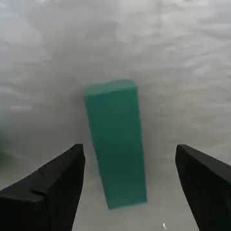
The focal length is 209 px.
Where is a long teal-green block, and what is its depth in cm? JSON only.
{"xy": [116, 137], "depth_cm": 11.1}
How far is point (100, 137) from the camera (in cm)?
11.0
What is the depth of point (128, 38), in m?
0.107
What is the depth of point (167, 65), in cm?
11.6
